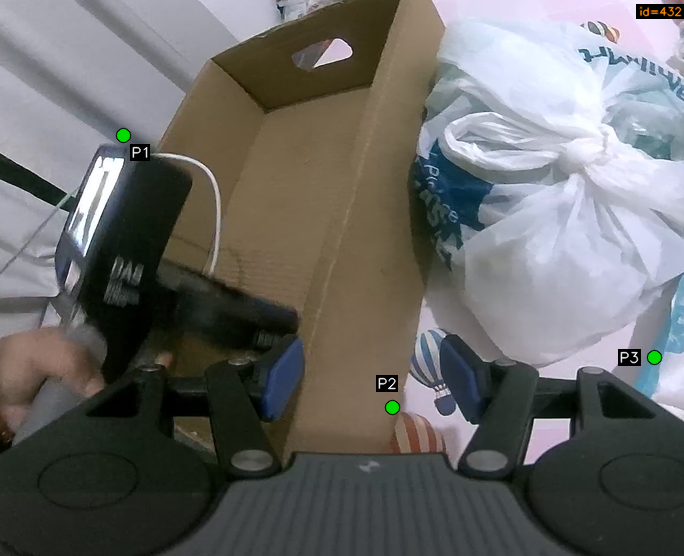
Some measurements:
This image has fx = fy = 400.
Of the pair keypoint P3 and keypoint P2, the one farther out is keypoint P2.
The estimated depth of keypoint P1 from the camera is 54 inches.
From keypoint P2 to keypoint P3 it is 7 inches.
